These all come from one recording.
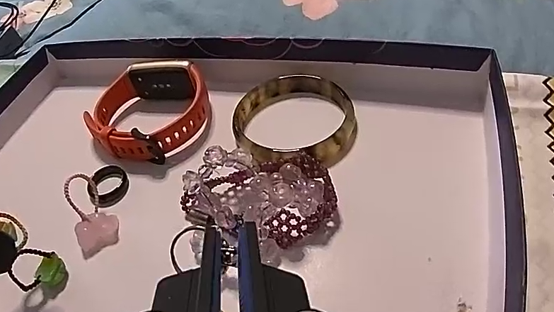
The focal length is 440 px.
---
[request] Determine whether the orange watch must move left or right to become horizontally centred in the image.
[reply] Right.
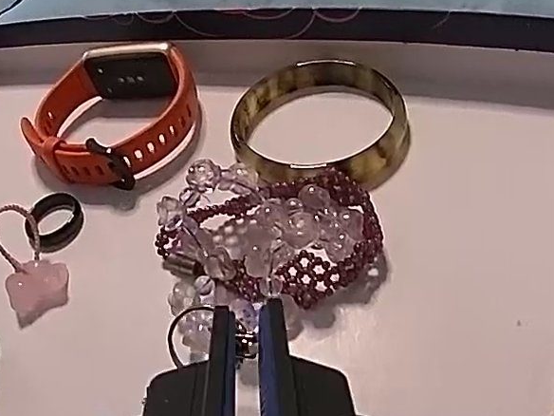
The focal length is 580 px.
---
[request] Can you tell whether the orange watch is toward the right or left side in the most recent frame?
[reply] Left.
